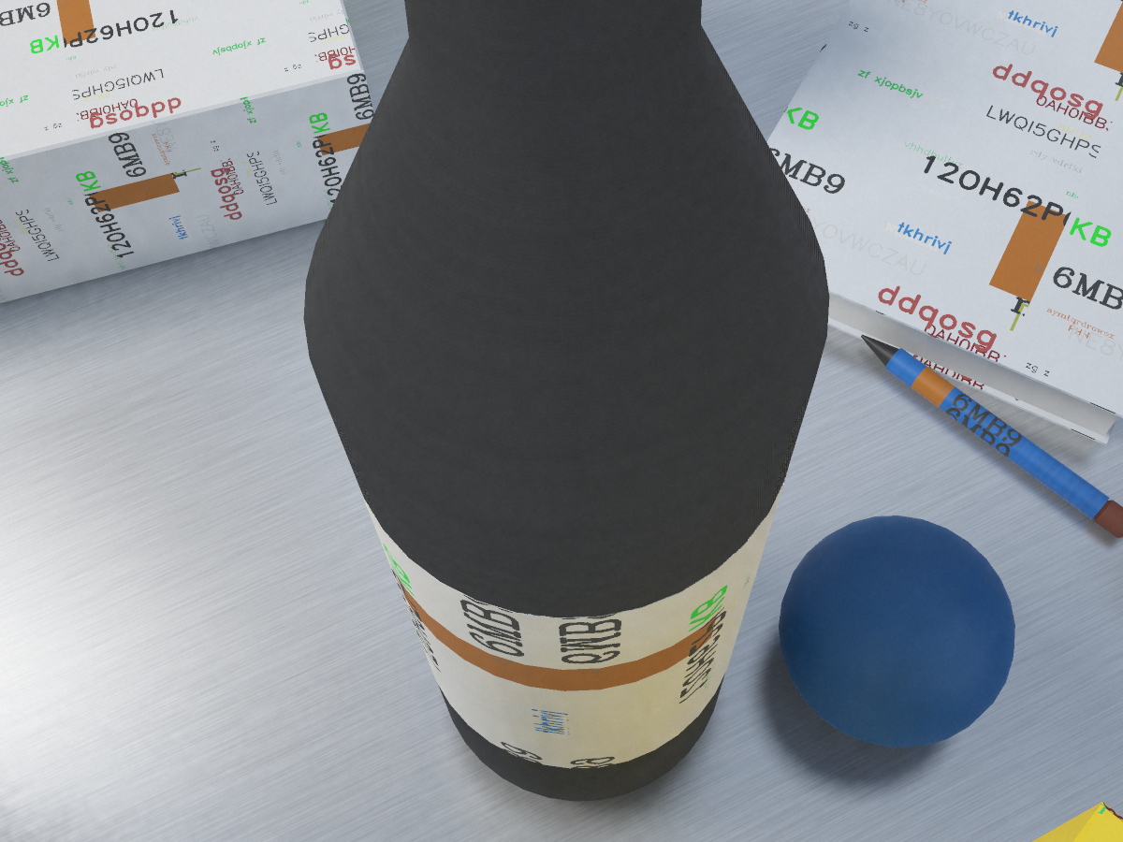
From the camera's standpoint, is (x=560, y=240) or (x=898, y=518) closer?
(x=560, y=240)

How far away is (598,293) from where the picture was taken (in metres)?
0.15

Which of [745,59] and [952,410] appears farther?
[745,59]

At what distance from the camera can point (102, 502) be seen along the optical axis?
1.261 feet

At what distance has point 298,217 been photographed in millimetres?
421

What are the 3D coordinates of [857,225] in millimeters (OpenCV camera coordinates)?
(88, -58, 399)

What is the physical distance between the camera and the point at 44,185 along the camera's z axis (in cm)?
37.5

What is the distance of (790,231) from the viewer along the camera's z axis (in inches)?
6.92

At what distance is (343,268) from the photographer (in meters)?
0.17

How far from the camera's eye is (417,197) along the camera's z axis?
15.3cm

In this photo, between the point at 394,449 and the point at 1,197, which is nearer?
the point at 394,449

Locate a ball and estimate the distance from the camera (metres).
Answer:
(896,631), 0.305 metres

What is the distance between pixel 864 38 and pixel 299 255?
0.635ft

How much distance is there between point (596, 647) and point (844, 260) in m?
0.20

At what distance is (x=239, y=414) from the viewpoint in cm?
39.6

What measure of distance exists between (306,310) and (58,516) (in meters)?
0.22

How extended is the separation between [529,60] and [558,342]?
38mm

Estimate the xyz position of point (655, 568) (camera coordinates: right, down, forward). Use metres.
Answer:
(0.014, 0.022, 0.196)
